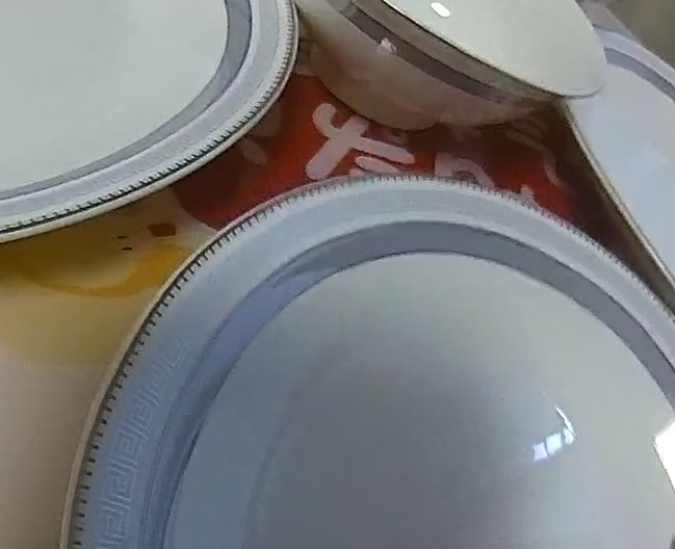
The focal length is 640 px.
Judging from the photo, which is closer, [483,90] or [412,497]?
[412,497]

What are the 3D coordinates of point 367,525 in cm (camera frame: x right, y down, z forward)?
(0.8, 5.4, 13.6)

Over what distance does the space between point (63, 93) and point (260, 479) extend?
0.12m

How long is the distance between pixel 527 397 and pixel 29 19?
18.3 centimetres

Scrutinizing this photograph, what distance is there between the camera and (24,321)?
138 mm

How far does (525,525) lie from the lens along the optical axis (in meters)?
0.15

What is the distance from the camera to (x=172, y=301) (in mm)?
121

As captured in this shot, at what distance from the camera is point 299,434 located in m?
0.14

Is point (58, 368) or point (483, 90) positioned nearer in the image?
point (58, 368)

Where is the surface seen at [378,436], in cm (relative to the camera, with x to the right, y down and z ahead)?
(1.0, 3.6, 14.5)

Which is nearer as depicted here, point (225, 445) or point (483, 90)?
point (225, 445)

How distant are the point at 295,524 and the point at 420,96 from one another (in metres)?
0.14

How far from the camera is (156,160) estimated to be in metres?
0.16

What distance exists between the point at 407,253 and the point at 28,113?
4.20 inches

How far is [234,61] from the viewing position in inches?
7.55

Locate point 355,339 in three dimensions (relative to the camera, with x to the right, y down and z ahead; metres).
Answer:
(0.004, 0.015, 0.149)

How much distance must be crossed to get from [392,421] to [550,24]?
174 mm

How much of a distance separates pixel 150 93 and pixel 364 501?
0.13 meters

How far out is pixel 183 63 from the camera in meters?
0.19

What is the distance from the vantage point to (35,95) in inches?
6.61

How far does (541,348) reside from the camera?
17.0 centimetres
